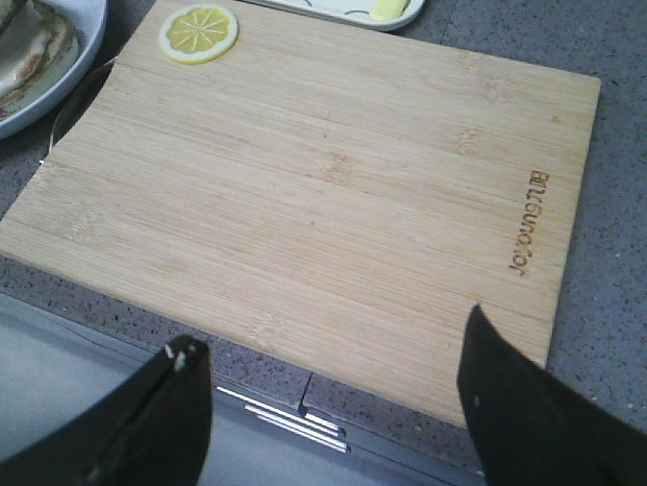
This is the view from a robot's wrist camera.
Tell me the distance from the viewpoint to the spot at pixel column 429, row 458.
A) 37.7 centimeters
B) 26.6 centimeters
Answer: B) 26.6 centimeters
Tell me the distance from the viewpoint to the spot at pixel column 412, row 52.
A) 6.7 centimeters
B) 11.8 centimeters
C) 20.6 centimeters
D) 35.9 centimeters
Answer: D) 35.9 centimeters
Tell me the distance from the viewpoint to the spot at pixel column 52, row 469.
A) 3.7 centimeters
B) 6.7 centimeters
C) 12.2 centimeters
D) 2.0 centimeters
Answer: B) 6.7 centimeters
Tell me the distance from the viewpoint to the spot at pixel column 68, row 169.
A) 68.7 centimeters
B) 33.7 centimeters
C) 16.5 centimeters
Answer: B) 33.7 centimeters
